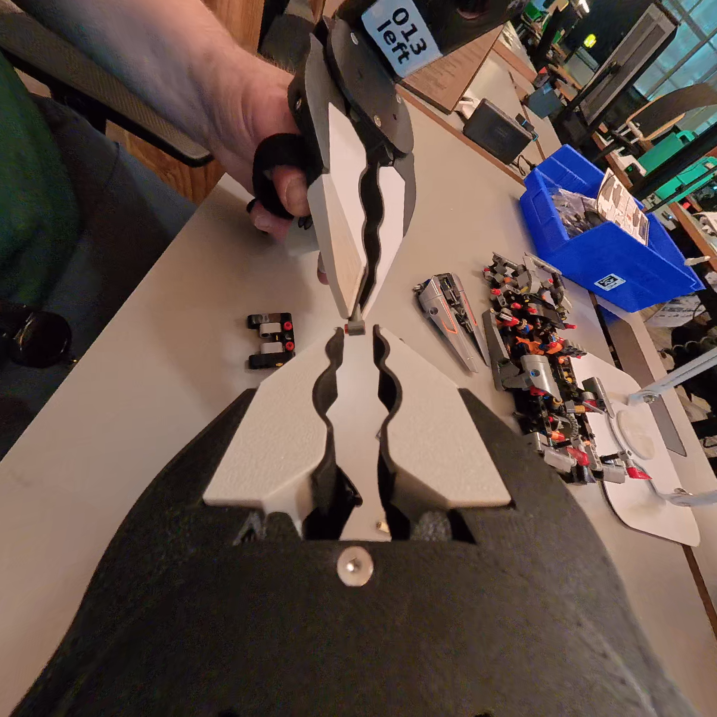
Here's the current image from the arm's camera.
The distance between the lens and the large partly built Lego model at pixel (543, 388) is 271 mm.
The 3D distance between the point at (225, 16) and the point at (114, 478) comes to 643 mm.
Between the point at (230, 107) and the grey wedge assembly at pixel (452, 318), the nearer to the camera turns out to be the point at (230, 107).
From the viewpoint of this photo, the point at (252, 136) is 185 mm away.
Between the point at (114, 478) and the small black assembly at pixel (271, 341), the lens is nearest to the point at (114, 478).
The point at (585, 40) appears at a camera distance of 4194 mm.
